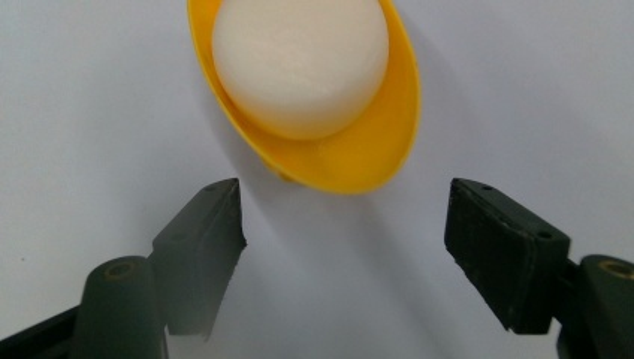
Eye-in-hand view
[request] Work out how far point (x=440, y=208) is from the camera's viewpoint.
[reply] About 0.159m.
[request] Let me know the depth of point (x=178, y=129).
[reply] Around 0.174m.
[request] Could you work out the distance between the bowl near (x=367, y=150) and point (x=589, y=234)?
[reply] Close to 0.120m.
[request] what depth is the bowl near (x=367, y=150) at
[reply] Estimated at 0.128m.
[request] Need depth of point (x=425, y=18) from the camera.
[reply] Point (x=425, y=18) sits about 0.182m away.
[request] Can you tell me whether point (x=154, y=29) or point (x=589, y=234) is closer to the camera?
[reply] Point (x=589, y=234) is in front.
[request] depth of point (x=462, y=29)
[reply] Approximately 0.180m.
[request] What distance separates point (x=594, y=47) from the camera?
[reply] It's roughly 0.174m from the lens.
